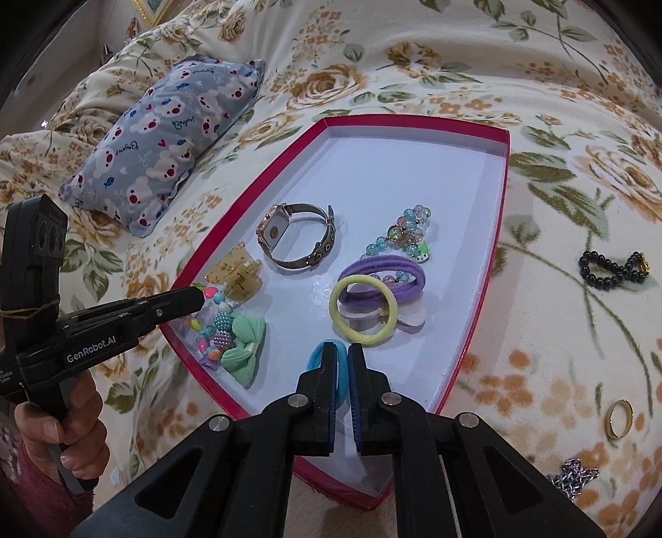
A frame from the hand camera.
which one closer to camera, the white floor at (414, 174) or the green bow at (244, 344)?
The green bow
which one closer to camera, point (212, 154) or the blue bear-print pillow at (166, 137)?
The blue bear-print pillow at (166, 137)
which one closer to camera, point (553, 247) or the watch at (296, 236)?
Point (553, 247)
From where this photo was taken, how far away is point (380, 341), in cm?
13.7 centimetres
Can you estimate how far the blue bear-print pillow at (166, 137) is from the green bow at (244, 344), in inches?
21.1 inches
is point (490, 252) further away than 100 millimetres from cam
Yes
